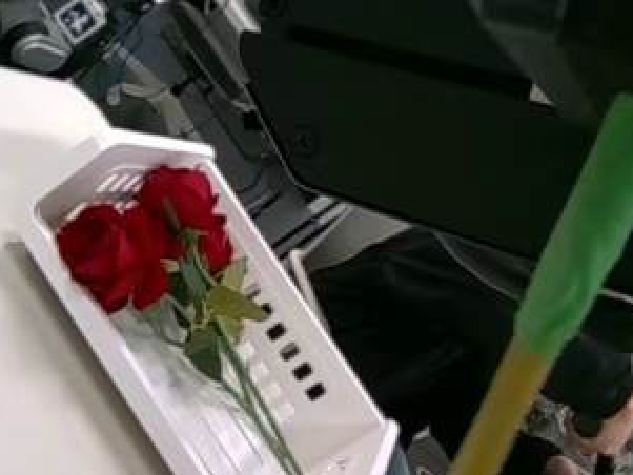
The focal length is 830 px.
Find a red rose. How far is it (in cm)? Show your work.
Position in the image: (190, 198)
Edges: (137, 195), (215, 201)
Span in pixels = sqrt((215 - 137)^2 + (201 - 195)^2) = 78 px
Real span ≈ 7.2 cm
Depth = focal length * real span / span in pixels = 830 * 7.2 / 78 = 76.6 cm
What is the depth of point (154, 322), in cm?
76.0
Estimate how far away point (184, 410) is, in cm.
72.6
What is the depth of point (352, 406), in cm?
85.8
